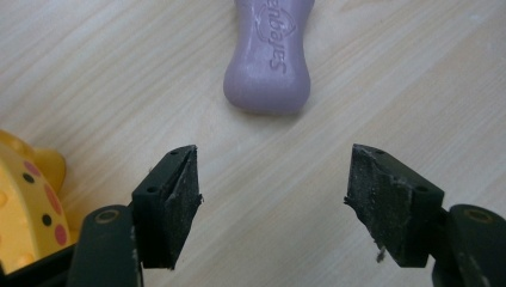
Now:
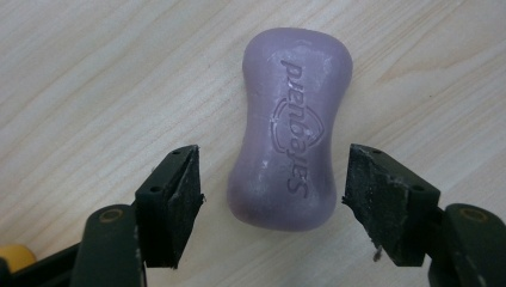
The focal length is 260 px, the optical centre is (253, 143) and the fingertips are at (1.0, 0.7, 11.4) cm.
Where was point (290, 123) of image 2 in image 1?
[269, 21]
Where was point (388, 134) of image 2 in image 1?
[351, 49]
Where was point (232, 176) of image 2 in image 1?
[227, 68]
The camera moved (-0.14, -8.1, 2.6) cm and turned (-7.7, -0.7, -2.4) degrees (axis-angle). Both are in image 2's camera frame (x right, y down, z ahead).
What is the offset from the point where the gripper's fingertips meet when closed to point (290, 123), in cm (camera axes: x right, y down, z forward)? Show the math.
Match in image 1: (269, 21)
Lens distortion: small
Without the rotation = (269, 21) rotated by (7.7, 0.7, 2.4) degrees = (280, -24)
Disparity in y = -24 - 123 = -147 px
Pixels from centre = -24 - 143 = -167 px
Depth = (focal length * move down - pixels from centre * move ahead) / disparity = (260 * (-8.1) - (-167) * 2.6) / (-147) = (-2106 - (-434.2)) / (-147) = -1671.8 / (-147) = 11.4 cm
Right of the camera = (x - centre x) * depth / focal length = (290 - 253) * 11.4 / 260 = 1.6 cm
Down from the camera = (y - centre y) * depth / focal length = (123 - 143) * 11.4 / 260 = -0.9 cm
Offset = (right, down, depth) - fingertips = (1.6, -0.9, 11.4) - (1.0, 0.7, 11.4) = (0.6, -1.6, 0.0) cm
Between the fingers? maybe
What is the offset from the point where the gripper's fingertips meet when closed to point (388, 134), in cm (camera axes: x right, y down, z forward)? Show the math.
Match in image 1: (351, 49)
Lens distortion: small
Without the rotation = (351, 49) rotated by (7.7, 0.7, 2.4) degrees = (366, 11)
Disparity in y = 11 - 134 = -123 px
Pixels from centre = 11 - 143 = -132 px
Depth = (focal length * move down - pixels from centre * move ahead) / disparity = (260 * (-8.1) - (-132) * 2.6) / (-123) = (-2106 - (-343.2)) / (-123) = -1762.8 / (-123) = 14.3 cm
Right of the camera = (x - centre x) * depth / focal length = (388 - 253) * 14.3 / 260 = 7.4 cm
Down from the camera = (y - centre y) * depth / focal length = (134 - 143) * 14.3 / 260 = -0.5 cm
Offset = (right, down, depth) - fingertips = (7.4, -0.5, 14.3) - (1.0, 0.7, 11.4) = (6.4, -1.2, 2.9) cm
Between the fingers? no
